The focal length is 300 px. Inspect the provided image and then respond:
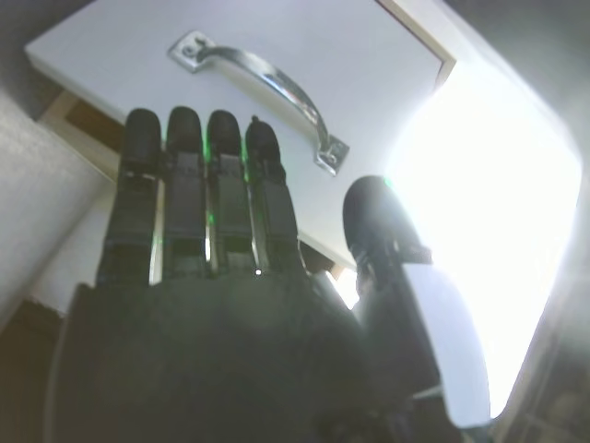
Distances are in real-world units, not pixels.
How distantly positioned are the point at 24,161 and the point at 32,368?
42.5 cm

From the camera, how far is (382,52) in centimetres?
28.0

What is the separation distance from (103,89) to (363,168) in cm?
17.8

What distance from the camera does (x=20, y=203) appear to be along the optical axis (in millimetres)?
237

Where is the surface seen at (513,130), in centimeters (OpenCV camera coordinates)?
(39.5, -19.6, 51.7)

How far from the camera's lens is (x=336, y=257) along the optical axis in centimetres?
20.7

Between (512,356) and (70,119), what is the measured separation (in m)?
0.742

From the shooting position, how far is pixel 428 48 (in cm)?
29.8

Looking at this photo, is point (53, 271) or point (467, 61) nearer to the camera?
point (53, 271)

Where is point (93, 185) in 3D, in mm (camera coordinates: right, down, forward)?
(-240, -63, 339)

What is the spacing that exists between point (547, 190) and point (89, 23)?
0.712 meters

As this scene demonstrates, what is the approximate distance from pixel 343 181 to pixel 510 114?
502 mm

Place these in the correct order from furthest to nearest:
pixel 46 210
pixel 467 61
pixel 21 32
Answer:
pixel 467 61, pixel 46 210, pixel 21 32

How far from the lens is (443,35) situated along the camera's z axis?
1.613 feet

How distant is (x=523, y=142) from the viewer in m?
0.523

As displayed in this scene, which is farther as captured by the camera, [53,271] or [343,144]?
[53,271]

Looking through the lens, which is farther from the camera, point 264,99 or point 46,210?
point 46,210

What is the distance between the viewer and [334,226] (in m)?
0.206

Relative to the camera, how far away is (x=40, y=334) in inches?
17.87

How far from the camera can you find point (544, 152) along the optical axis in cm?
53.6

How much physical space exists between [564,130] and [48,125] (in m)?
0.803

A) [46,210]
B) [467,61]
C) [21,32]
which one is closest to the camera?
[21,32]

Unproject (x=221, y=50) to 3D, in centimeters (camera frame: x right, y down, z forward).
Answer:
(-4.8, -11.9, 18.3)
